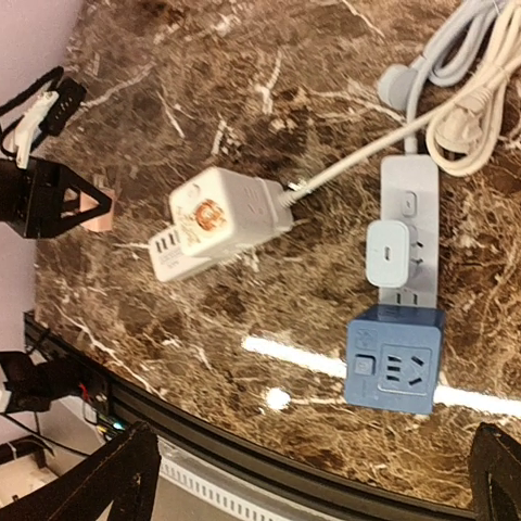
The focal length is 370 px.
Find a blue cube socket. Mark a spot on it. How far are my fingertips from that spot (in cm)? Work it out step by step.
Where the fingertips would meet: at (315, 450), depth ≈ 9.4 cm
Blue cube socket: at (393, 341), depth ≈ 22.0 cm
Ahead = object depth - fingertip depth = 22.0 - 9.4 = 12.6 cm
Right of the fingertips ≈ 4.8 cm
Down from the fingertips ≈ -0.3 cm
Distance = sqrt(ahead^2 + right^2 + down^2) = sqrt(12.6^2 + 4.8^2 + (-0.3)^2) = 13.5 cm
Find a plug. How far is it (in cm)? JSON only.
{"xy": [227, 212], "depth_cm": 25.7}
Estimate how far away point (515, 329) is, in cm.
26.5
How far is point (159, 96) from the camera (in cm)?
40.4
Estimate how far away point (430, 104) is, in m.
0.284
